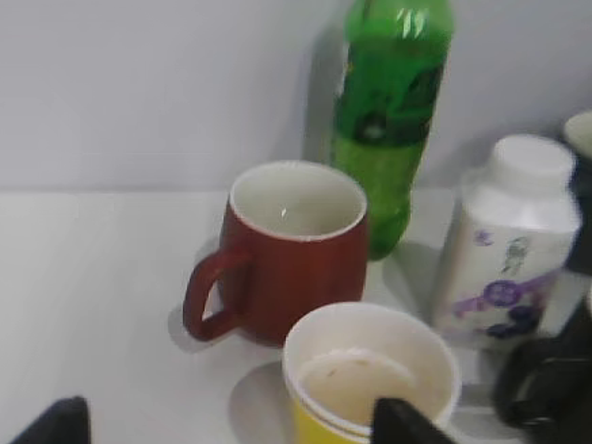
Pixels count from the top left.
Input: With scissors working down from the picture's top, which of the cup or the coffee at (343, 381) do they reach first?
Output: the cup
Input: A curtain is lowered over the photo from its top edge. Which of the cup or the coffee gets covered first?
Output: the cup
